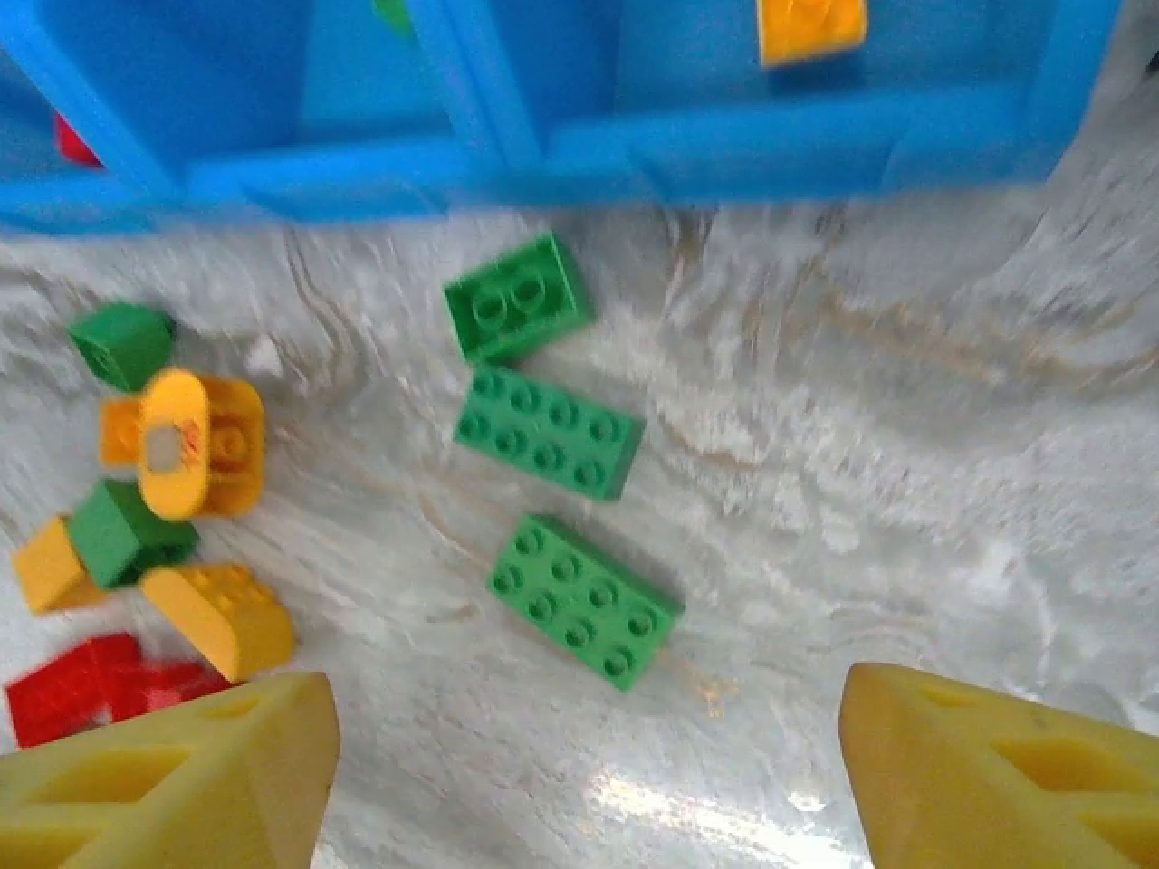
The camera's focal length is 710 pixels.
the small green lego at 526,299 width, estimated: 3.4 centimetres
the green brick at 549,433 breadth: 3.0 centimetres
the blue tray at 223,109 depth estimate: 28.3 centimetres
